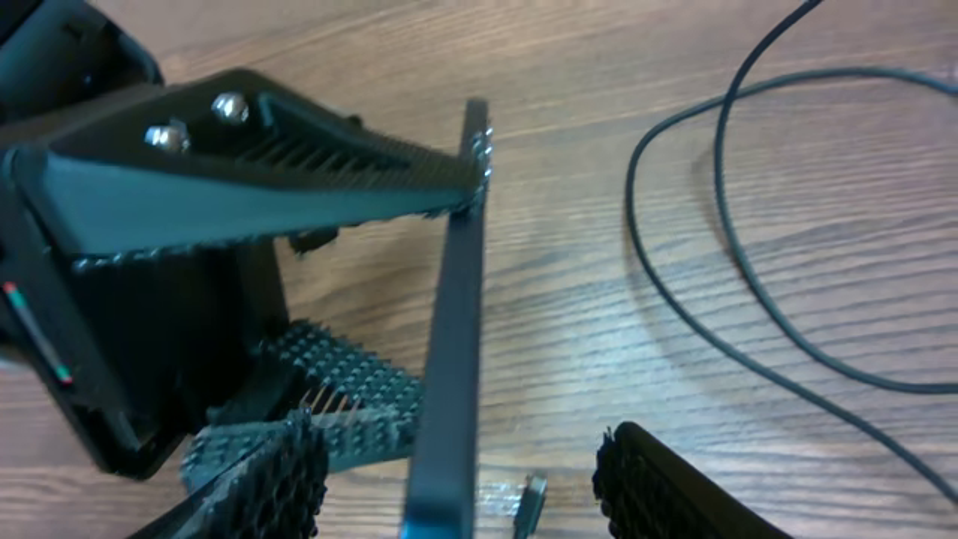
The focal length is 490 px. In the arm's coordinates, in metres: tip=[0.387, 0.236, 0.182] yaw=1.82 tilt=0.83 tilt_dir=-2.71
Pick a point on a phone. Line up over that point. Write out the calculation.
Phone: pixel (451, 301)
Going straight down, the gripper lands at: (473, 446)
Error right in the image ~ 0.001 m
Error up in the image ~ 0.023 m
Image right, in the arm's axes = (cos(yaw), sin(yaw)) = (cos(1.82), sin(1.82)) = (-0.247, 0.969)
Image up, in the arm's axes = (-sin(yaw), cos(yaw)) = (-0.969, -0.247)
Move = error right * image right + error up * image up = 0.001 * (-0.247, 0.969) + 0.023 * (-0.969, -0.247) = (-0.023, -0.005) m
Goal = tip + move = (0.387, 0.236) + (-0.023, -0.005) = (0.364, 0.231) m
Length of the move = sqrt((-0.023)**2 + (-0.005)**2) = 0.024 m
Lined up before moving (within 0.02 m)? 0.024 >= 0.02, so no
